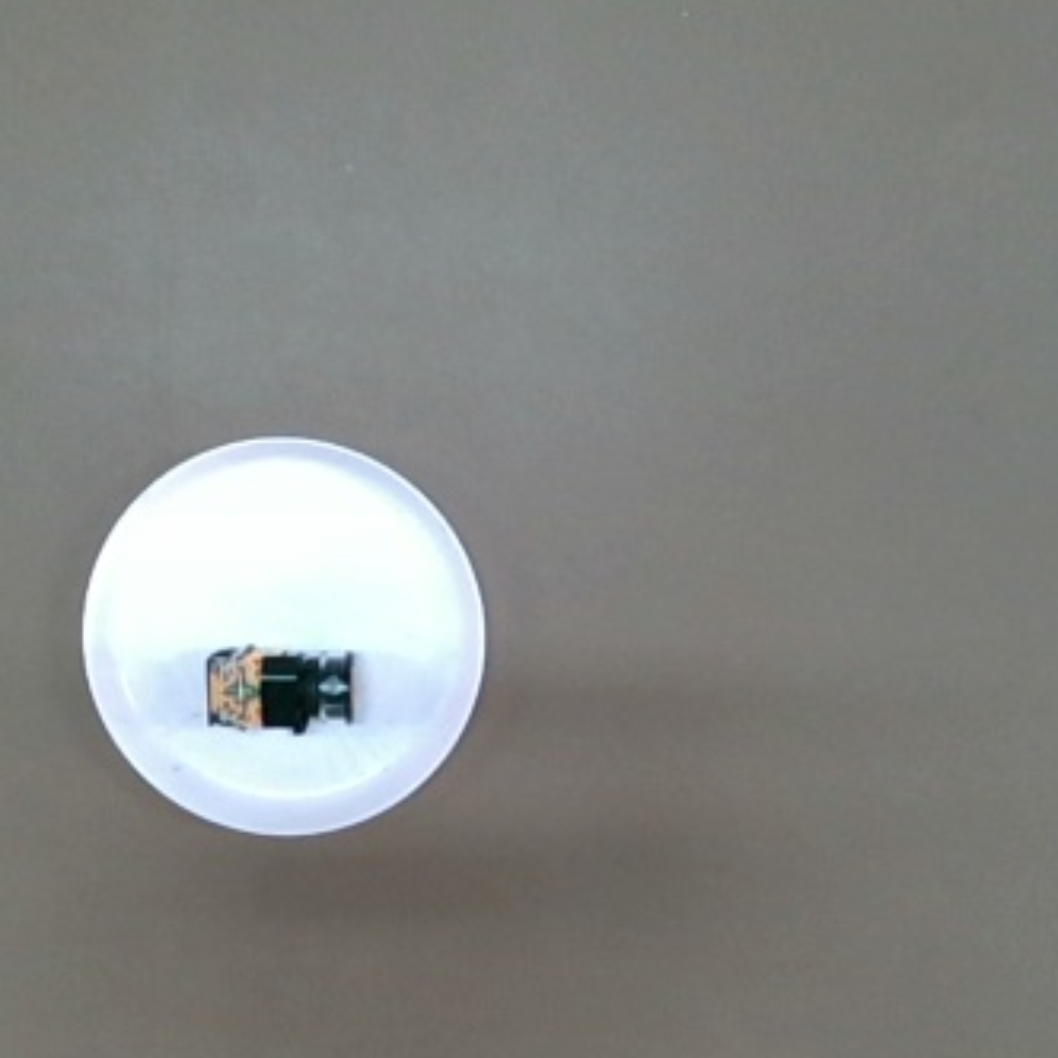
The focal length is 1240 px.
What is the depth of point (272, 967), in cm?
61.4
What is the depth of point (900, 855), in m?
0.601
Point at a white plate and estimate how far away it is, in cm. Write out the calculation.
Position in the image: (294, 543)
Edges: (84, 635), (482, 635)
Apparent size = 482 − 84 = 398 px
Physical size ≈ 18.4 cm
Depth = focal length × physical size / apparent size = 1240 × 18.4 / 398 = 57.3 cm
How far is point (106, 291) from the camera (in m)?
0.563
